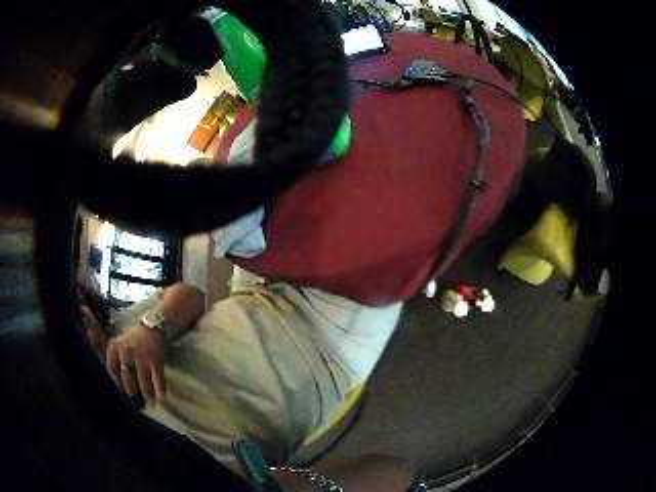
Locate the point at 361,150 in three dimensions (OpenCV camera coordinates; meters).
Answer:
(0.034, -0.103, 0.167)

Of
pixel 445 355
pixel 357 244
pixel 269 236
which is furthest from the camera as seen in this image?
pixel 445 355

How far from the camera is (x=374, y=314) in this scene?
250 millimetres

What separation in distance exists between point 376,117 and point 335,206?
14.0 cm

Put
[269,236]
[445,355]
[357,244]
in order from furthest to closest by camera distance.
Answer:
[445,355] → [269,236] → [357,244]

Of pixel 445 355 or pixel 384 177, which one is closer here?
pixel 384 177

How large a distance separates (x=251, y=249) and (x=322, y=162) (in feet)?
0.480

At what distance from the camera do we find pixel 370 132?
16.9 centimetres

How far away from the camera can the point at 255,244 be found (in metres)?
0.189

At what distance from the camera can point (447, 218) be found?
11.1cm

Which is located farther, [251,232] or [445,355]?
[445,355]

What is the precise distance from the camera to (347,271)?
0.483 ft

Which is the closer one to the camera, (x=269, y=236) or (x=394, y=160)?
(x=394, y=160)

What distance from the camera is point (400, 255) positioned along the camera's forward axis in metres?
0.130

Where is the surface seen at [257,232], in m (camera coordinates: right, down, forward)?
(-0.099, -0.006, 0.191)

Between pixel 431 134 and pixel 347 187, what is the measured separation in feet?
0.379

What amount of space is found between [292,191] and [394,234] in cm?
14.4

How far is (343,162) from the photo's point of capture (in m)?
0.175

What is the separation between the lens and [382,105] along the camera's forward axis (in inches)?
6.78

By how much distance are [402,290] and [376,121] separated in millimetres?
209

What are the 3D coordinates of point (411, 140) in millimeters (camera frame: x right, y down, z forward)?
(86, -107, 141)

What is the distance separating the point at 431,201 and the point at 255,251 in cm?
20.9

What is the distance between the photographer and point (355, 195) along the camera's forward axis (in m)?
0.157
